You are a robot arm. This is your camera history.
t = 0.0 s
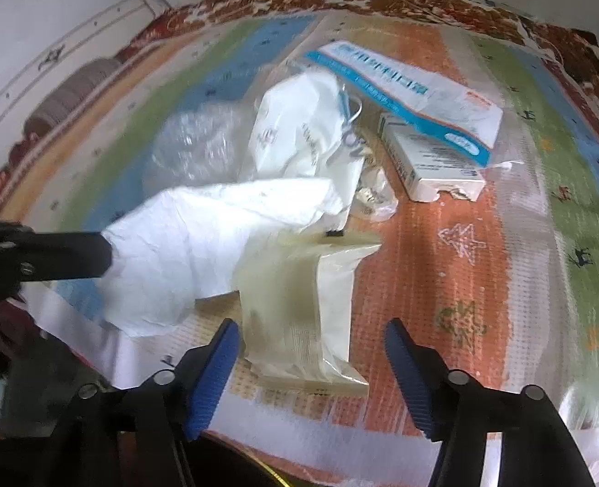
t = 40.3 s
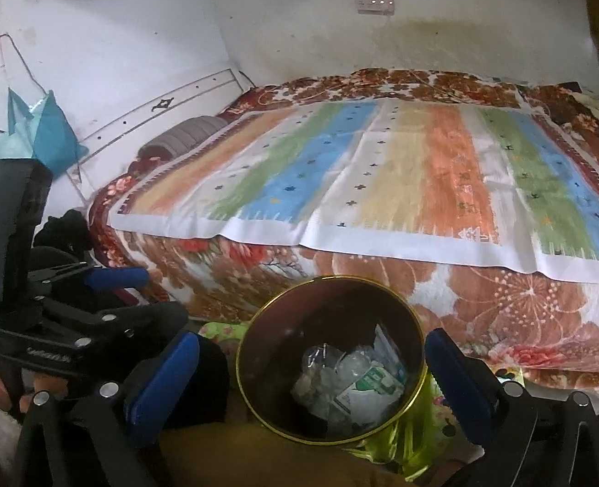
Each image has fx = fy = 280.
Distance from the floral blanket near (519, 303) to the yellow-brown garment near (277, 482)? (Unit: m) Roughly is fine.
Close to 0.39m.
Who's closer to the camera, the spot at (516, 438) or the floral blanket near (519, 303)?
The spot at (516, 438), it seems.
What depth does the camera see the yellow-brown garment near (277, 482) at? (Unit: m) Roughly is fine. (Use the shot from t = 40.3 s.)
Somewhere near 0.26m.
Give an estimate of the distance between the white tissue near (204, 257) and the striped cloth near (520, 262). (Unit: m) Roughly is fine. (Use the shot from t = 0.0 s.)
Somewhere around 0.23m.
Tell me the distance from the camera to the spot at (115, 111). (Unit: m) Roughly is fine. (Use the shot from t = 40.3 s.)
It's about 0.99m away.
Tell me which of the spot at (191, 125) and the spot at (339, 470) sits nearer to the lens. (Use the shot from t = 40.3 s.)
The spot at (339, 470), by the look of it.
